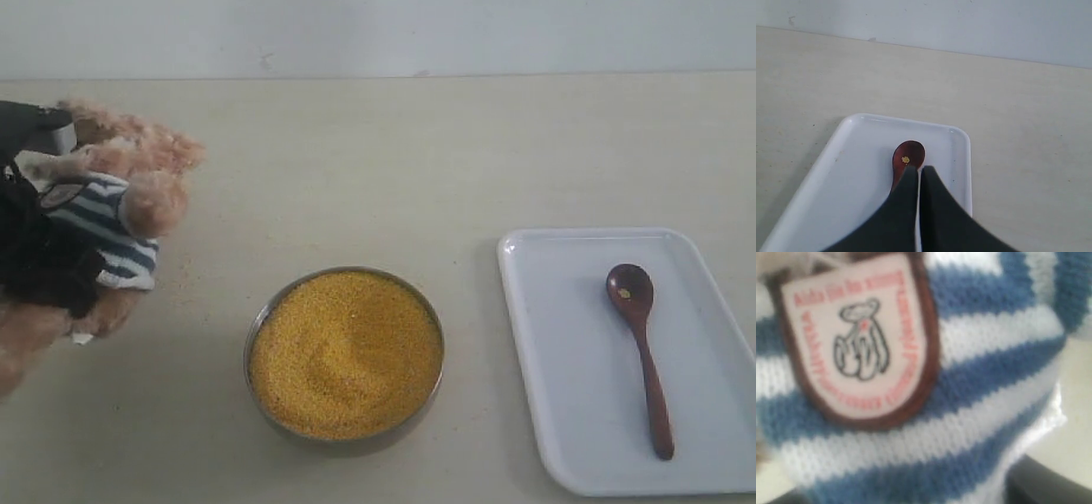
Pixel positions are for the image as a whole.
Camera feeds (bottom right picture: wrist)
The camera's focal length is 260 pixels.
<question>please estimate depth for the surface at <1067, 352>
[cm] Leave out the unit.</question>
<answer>22.2</answer>
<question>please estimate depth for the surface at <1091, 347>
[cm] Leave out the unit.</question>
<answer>22.3</answer>
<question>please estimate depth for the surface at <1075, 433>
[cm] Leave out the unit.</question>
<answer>23.3</answer>
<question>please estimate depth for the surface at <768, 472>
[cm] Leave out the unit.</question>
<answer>21.1</answer>
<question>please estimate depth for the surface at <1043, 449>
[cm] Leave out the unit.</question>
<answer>23.2</answer>
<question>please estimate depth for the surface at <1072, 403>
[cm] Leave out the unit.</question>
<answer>22.9</answer>
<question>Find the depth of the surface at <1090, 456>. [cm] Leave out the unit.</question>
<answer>23.7</answer>
